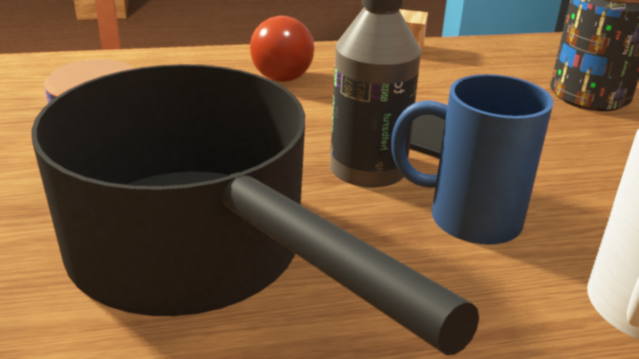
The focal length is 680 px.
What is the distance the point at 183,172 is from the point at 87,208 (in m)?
0.171

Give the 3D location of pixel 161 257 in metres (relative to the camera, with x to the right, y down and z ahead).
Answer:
(-0.091, 0.045, 0.389)

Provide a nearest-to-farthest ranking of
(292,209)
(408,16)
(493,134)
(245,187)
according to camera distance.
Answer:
1. (292,209)
2. (245,187)
3. (493,134)
4. (408,16)

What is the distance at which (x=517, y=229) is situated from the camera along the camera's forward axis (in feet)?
1.612

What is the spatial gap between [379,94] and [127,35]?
2271 mm

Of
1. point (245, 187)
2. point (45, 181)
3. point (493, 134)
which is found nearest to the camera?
point (245, 187)

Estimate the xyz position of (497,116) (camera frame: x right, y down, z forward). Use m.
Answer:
(0.114, -0.040, 0.434)

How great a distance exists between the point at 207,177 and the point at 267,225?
0.214 metres

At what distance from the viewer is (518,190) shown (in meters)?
0.467

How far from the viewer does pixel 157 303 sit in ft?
1.344

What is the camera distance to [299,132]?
1.385 feet

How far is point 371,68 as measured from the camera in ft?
1.612

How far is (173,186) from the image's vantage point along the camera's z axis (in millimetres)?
366

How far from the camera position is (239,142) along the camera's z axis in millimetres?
527

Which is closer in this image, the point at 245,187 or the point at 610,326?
the point at 245,187

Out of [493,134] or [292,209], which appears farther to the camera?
[493,134]

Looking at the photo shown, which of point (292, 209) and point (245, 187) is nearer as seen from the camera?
point (292, 209)

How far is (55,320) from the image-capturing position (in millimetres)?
410

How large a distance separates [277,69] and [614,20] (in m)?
0.320

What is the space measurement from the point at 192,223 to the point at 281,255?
0.082 metres

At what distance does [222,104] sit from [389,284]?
283 mm

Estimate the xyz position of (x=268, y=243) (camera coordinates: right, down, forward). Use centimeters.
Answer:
(-3.2, 4.0, 42.2)

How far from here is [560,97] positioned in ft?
2.259
